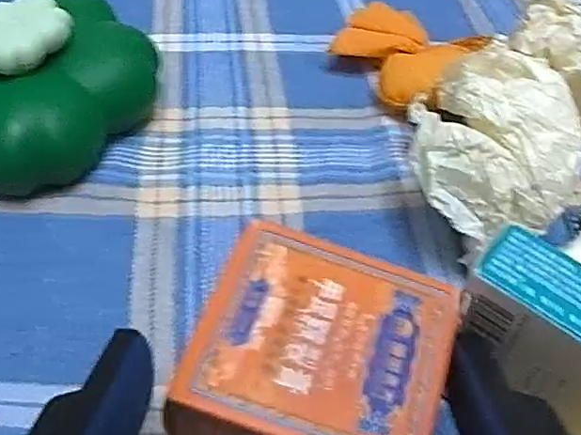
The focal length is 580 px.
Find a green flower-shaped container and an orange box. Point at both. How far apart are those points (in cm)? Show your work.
Green flower-shaped container: pixel (29, 132), depth ≈ 15.8 cm
Orange box: pixel (306, 386), depth ≈ 9.9 cm
Difference across the image ≈ 9.7 cm
Depth difference = 15.8 − 9.9 = 5.9 cm
Total distance = √(difference across the image² + depth difference²) = √(9.7² + 5.9²) = 11.4 cm
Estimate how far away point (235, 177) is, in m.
0.19
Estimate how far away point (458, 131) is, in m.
0.16
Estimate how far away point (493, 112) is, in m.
0.16
